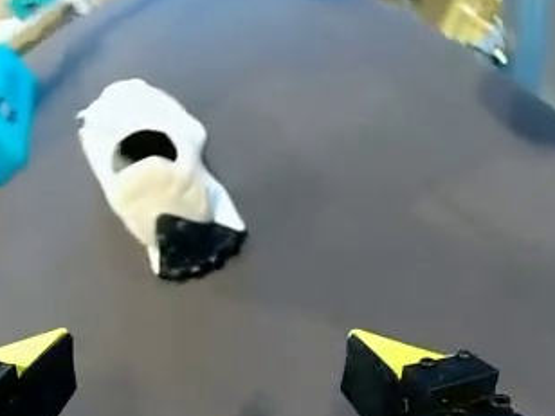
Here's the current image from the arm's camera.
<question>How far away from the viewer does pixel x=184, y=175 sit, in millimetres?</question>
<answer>287 mm</answer>
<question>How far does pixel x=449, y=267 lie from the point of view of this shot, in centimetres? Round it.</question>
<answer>28 cm</answer>
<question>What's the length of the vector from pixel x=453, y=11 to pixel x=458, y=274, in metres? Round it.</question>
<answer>2.00 m</answer>
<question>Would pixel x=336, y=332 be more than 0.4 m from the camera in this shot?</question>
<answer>Nope</answer>
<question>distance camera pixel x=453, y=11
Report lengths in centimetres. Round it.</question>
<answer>172 cm</answer>
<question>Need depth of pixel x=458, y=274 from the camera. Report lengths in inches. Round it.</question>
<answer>11 in</answer>
